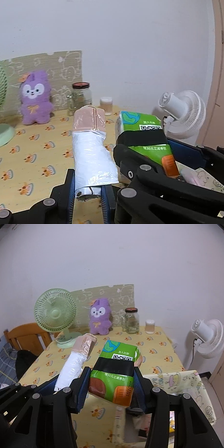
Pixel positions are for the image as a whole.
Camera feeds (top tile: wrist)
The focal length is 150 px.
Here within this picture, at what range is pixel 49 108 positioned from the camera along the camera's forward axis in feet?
1.854

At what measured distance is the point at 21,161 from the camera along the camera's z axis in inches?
13.69

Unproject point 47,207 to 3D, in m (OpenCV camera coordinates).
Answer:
(-0.032, 0.048, 0.060)

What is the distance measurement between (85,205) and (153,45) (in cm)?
81.7

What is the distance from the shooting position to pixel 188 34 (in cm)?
83.5

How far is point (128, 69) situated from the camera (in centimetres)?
76.3

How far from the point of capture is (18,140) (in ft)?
1.444

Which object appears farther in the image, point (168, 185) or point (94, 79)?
point (94, 79)

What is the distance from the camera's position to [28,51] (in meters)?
0.533

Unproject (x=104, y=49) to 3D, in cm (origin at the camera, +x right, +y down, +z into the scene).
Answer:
(-2.5, -30.1, 67.4)

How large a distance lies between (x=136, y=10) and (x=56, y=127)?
70.6 centimetres

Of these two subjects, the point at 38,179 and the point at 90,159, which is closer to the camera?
the point at 90,159

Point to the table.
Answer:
[6,159]

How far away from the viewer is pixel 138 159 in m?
0.099

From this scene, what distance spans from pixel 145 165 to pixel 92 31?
2.223 ft

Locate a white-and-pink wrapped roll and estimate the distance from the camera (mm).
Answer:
[92,156], 110 mm

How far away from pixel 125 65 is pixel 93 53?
17.6 cm

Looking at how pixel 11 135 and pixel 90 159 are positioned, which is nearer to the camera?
pixel 90 159

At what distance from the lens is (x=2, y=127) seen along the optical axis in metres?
0.470
